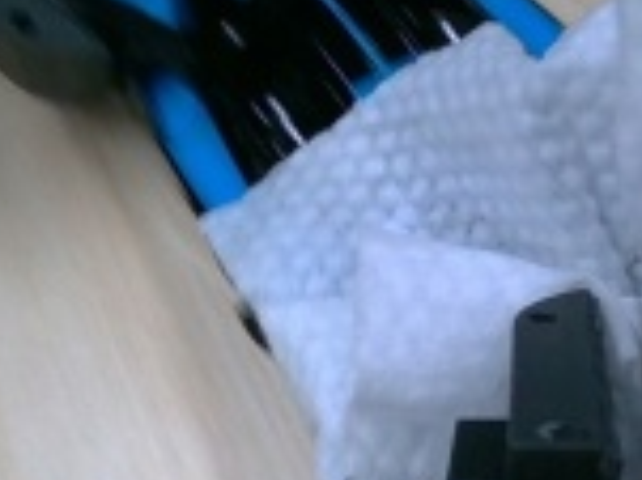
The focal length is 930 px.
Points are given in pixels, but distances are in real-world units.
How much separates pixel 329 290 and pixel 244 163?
33 millimetres

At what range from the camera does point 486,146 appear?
117mm

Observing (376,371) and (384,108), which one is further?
(384,108)

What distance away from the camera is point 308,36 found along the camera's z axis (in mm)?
159

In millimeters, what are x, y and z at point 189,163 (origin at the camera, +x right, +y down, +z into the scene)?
(-19, -11, 149)

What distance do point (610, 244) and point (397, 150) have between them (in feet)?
0.10

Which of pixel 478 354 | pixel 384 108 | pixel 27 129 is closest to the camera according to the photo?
pixel 478 354

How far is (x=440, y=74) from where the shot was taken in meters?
0.12

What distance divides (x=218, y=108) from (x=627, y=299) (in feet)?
0.26

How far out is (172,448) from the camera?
0.14 meters

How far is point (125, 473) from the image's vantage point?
0.14 meters

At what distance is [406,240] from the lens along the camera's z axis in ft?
0.35

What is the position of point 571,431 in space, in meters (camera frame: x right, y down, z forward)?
(0.020, 0.015, 0.070)

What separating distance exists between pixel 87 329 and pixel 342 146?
0.06m

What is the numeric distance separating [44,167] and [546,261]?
0.11 m

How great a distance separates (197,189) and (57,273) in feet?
0.14

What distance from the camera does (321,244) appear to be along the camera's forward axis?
122 millimetres

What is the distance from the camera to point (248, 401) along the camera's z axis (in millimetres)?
146

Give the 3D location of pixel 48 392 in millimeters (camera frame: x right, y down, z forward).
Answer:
(-41, 24, 156)

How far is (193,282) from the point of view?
16.2 centimetres

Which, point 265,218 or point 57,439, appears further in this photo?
point 57,439

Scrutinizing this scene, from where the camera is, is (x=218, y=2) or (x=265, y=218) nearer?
(x=265, y=218)

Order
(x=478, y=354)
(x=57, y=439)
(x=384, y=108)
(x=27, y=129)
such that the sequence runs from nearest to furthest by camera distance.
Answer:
(x=478, y=354) → (x=384, y=108) → (x=57, y=439) → (x=27, y=129)
